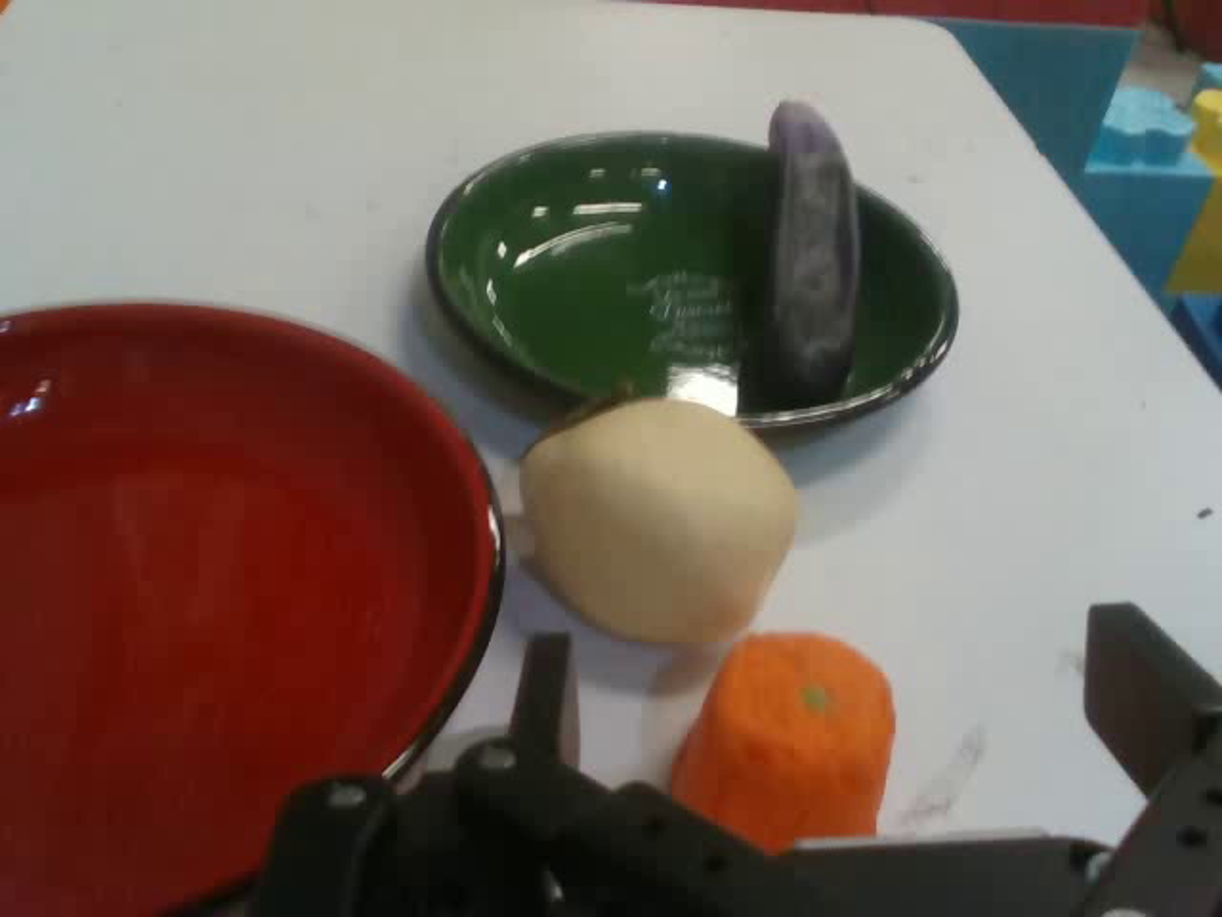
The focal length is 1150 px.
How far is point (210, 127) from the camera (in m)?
0.589
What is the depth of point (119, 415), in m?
0.412
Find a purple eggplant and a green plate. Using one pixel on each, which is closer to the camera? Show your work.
Purple eggplant: pixel (814, 249), depth ≈ 47.1 cm
Green plate: pixel (573, 260), depth ≈ 52.9 cm
Compare the depths: 47.1 < 52.9
Closer to the camera: purple eggplant
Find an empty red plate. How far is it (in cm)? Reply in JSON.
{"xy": [210, 553], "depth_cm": 37.6}
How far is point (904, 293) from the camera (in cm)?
50.5
